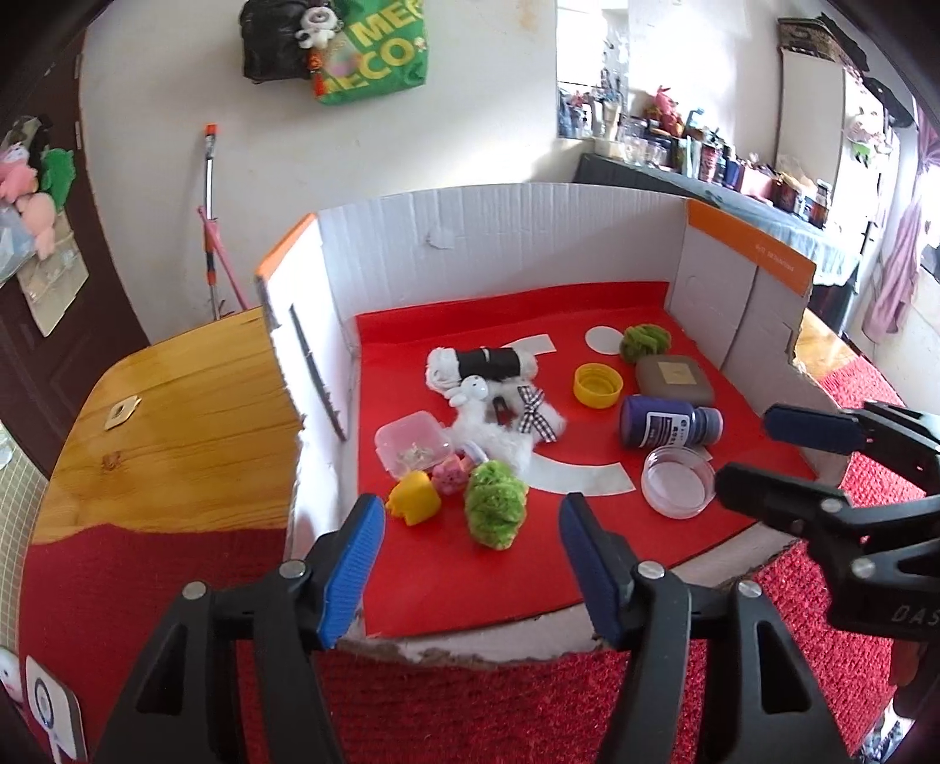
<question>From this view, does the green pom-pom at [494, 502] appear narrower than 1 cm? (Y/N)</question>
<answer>N.</answer>
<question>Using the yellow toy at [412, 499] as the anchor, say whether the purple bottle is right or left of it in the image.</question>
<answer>Right.</answer>
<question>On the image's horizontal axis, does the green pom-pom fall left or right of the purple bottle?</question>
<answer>Left.</answer>
